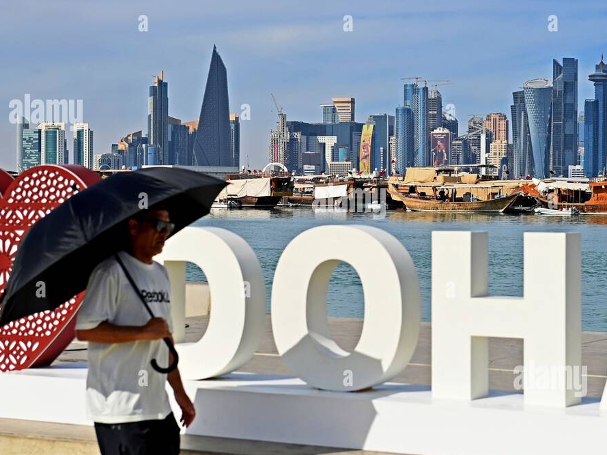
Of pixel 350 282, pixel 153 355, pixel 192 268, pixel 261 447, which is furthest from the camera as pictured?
pixel 192 268

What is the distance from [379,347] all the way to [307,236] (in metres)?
0.87

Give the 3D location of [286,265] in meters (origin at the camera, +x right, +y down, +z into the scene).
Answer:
(-0.11, 0.25, 6.94)

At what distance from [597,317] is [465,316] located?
30.2 meters

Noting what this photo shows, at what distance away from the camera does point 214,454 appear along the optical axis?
6.38m

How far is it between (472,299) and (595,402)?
1.02 m

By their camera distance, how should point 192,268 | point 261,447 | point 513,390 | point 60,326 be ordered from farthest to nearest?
1. point 192,268
2. point 513,390
3. point 60,326
4. point 261,447

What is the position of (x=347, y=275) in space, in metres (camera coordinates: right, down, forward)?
(2.38, 2.56, 55.84)

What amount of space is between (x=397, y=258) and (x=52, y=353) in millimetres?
2896

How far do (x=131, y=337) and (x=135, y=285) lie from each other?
0.86ft

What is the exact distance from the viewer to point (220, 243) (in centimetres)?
703

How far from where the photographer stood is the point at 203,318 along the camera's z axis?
16.8 meters

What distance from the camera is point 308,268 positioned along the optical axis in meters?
6.87

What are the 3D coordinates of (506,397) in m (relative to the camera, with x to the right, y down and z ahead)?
(1.29, 1.08, 6.58)

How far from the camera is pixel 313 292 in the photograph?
273 inches

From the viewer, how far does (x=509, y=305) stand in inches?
249

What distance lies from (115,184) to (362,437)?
2.24 m

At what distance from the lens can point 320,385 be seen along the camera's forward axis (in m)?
6.86

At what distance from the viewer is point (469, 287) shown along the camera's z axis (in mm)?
6440

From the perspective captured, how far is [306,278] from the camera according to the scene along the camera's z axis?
6.87 m

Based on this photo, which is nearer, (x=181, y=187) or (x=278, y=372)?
(x=181, y=187)

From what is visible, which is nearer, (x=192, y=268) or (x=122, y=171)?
(x=122, y=171)

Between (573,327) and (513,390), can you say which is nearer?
(573,327)
